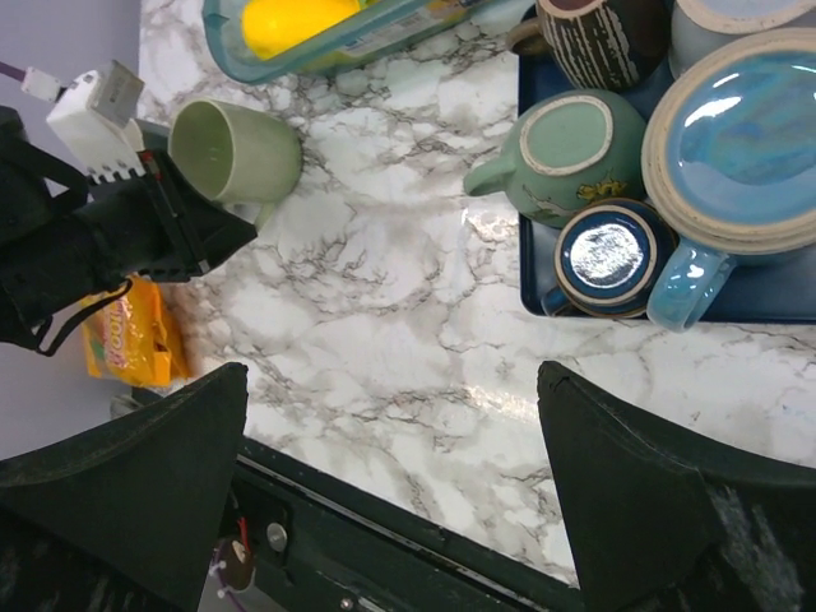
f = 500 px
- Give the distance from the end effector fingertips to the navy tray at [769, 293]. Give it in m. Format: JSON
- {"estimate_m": 0.244}
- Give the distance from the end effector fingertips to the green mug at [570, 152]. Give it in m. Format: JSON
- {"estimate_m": 0.185}
